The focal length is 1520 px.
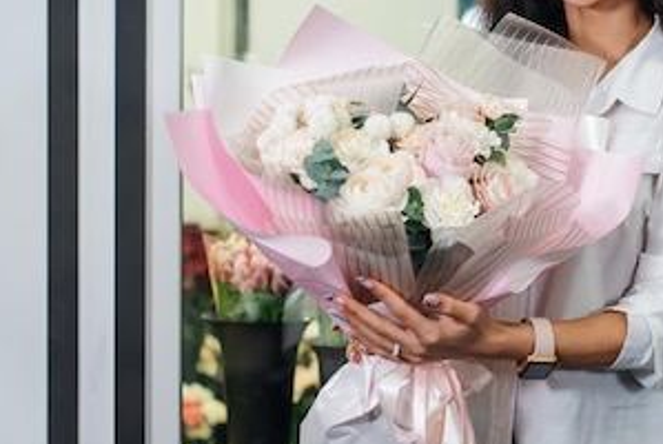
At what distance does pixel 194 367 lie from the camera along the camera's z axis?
2.40m

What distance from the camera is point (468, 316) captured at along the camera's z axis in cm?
163

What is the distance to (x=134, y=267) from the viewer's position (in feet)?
7.62

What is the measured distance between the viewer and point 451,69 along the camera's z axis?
172cm

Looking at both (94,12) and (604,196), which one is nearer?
(604,196)

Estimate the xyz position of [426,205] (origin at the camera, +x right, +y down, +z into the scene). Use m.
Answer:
(0.10, -0.02, 1.54)

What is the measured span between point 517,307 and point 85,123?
0.80m

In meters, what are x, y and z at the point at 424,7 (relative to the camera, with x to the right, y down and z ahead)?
(0.15, -0.34, 2.42)

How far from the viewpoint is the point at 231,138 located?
166 centimetres

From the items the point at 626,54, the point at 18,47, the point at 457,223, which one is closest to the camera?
the point at 457,223

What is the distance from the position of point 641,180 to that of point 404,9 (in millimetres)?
753

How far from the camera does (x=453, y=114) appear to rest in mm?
1583

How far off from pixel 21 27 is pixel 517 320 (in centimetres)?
93

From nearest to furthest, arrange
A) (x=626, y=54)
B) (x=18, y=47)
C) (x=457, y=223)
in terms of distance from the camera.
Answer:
(x=457, y=223)
(x=626, y=54)
(x=18, y=47)

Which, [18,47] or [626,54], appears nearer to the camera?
[626,54]

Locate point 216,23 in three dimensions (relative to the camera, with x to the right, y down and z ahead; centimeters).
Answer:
(-18, -31, 237)

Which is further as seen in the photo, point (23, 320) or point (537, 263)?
point (23, 320)

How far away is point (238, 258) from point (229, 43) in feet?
1.10

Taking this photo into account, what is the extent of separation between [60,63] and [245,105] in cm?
68

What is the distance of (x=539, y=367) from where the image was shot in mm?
1701

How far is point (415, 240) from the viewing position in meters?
1.59

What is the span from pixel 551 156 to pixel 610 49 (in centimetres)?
30

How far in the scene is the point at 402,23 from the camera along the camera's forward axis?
2.42 meters
